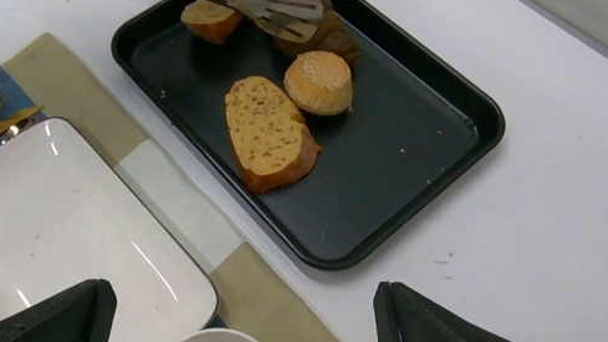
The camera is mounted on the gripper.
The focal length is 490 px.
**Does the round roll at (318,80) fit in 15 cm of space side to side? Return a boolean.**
True

